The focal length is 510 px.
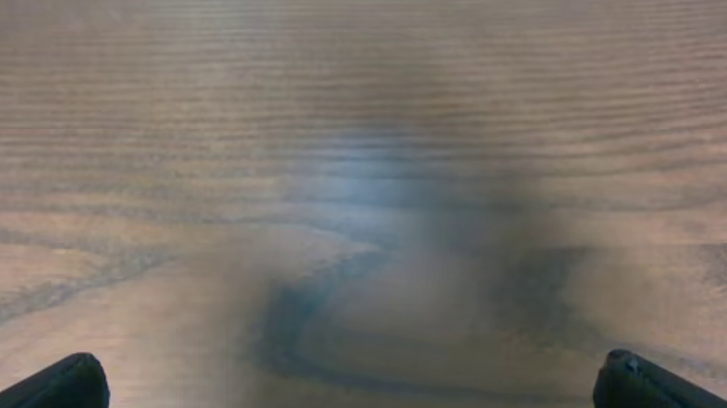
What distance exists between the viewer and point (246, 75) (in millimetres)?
222

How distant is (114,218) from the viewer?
190 mm

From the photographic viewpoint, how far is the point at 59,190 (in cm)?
19.3

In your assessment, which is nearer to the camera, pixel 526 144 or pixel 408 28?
pixel 526 144

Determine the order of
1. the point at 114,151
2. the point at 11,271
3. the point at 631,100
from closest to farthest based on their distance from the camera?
the point at 11,271 → the point at 114,151 → the point at 631,100

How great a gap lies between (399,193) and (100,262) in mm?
116

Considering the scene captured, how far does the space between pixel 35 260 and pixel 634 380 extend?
0.629 feet

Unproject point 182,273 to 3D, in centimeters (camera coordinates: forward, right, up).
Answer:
(18.2, -6.6, -2.5)

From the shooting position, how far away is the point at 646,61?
23.9 cm

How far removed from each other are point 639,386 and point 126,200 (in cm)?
17.9

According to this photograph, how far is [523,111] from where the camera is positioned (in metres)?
0.223

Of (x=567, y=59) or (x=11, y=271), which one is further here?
(x=567, y=59)

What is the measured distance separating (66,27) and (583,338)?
0.256m

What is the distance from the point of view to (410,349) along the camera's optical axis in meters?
0.176

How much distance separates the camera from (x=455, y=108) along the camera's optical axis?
0.221 metres

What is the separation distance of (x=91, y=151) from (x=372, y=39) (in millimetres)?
132

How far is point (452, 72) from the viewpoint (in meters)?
0.230

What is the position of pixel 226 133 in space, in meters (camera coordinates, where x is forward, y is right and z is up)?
(0.209, -0.057, 0.029)

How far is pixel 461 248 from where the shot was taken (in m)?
0.193

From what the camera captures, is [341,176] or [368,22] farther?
[368,22]

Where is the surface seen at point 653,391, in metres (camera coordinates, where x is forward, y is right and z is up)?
(0.080, 0.045, -0.029)

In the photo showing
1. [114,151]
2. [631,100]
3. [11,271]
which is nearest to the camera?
[11,271]

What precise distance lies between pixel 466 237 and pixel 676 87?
0.421ft
